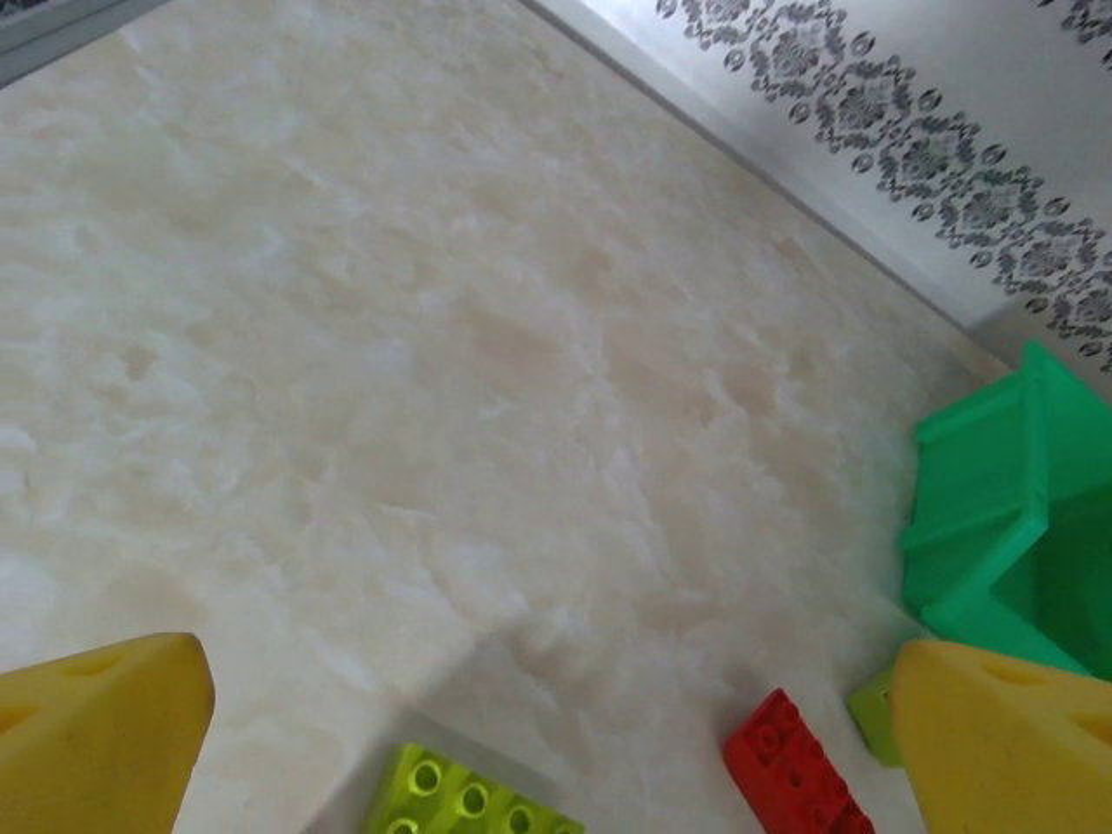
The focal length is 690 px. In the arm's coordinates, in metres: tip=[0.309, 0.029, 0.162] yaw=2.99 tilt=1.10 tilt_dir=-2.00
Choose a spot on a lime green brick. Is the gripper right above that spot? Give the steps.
Lime green brick: pixel (871, 711)
Spot straight below the gripper: (313, 769)
Error right in the image ≈ 0.230 m
Error up in the image ≈ 0.034 m
Image right, in the arm's axes = (cos(yaw), sin(yaw)) = (cos(2.99), sin(2.99)) = (-0.989, 0.151)
Image up, in the arm's axes = (-sin(yaw), cos(yaw)) = (-0.151, -0.989)
Move = error right × image right + error up × image up = 0.230 × (-0.989, 0.151) + 0.034 × (-0.151, -0.989) = (-0.233, 0.001) m
New position = tip + move = (0.309, 0.029) + (-0.233, 0.001) = (0.076, 0.030) m
Distance to move = √((-0.233)² + 0.001²) = 0.233 m
Lined up (within 0.02 m)? 0.233 ≥ 0.02, so no
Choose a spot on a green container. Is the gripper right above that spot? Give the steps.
Green container: pixel (1005, 542)
Spot straight below the gripper: (313, 769)
Error right in the image ≈ 0.277 m
Error up in the image ≈ 0.102 m
Image right, in the arm's axes = (cos(yaw), sin(yaw)) = (cos(2.99), sin(2.99)) = (-0.989, 0.151)
Image up, in the arm's axes = (-sin(yaw), cos(yaw)) = (-0.151, -0.989)
Move = error right × image right + error up × image up = 0.277 × (-0.989, 0.151) + 0.102 × (-0.151, -0.989) = (-0.289, -0.059) m
New position = tip + move = (0.309, 0.029) + (-0.289, -0.059) = (0.020, -0.030) m
Distance to move = √((-0.289)² + (-0.059)²) = 0.295 m
Lined up (within 0.02 m)? 0.295 ≥ 0.02, so no
